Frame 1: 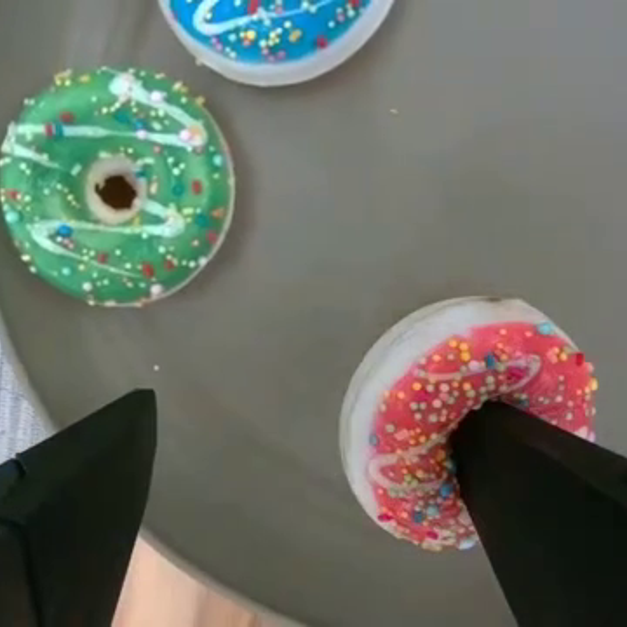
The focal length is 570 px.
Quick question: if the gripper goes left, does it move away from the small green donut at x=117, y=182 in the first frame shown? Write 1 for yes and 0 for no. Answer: 0
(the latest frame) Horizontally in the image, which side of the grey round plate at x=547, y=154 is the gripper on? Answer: left
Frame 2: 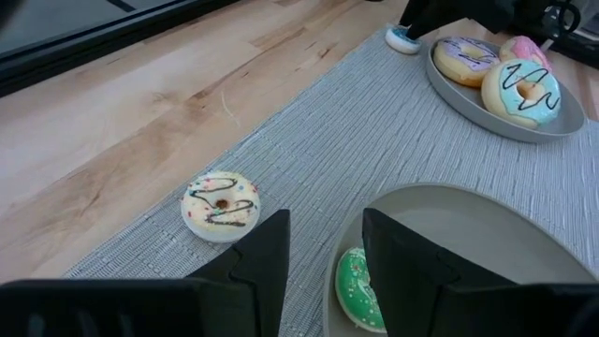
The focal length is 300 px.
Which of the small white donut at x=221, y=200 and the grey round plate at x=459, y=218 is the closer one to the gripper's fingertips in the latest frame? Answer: the small white donut
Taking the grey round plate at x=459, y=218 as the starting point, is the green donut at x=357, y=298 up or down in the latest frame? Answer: down
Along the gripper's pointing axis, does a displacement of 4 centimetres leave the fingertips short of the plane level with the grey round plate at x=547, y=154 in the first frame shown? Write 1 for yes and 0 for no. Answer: 0
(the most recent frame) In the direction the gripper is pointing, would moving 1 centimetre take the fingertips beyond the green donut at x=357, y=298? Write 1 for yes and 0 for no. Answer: 0
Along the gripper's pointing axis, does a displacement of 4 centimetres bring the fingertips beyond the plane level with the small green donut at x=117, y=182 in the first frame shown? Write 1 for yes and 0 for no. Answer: 1
